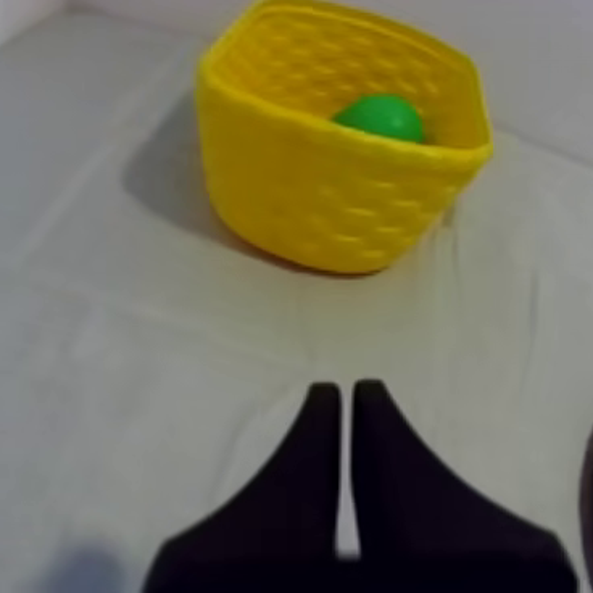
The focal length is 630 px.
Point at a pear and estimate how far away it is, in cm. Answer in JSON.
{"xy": [381, 116], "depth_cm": 48.1}
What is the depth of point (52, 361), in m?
0.331
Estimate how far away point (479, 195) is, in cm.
58.5
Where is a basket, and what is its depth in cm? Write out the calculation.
Location: (329, 197)
Endpoints: (196, 98), (473, 179)
Apparent size = √((473 − 196)² + (179 − 98)²) = 289 px
Actual size ≈ 18.3 cm
Depth = focal length × actual size / apparent size = 630 × 18.3 / 289 = 39.9 cm
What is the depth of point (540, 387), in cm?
41.3
